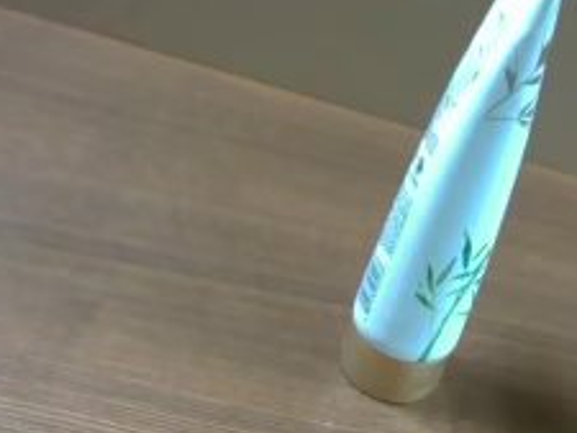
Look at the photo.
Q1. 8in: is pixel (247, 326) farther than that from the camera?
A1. Yep.

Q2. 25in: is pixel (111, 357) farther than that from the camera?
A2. Nope.

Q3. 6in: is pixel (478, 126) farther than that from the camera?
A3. Yep.

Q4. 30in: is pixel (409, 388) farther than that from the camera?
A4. Nope.

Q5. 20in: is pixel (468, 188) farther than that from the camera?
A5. Nope.

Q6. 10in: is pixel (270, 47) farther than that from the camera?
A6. Yep.

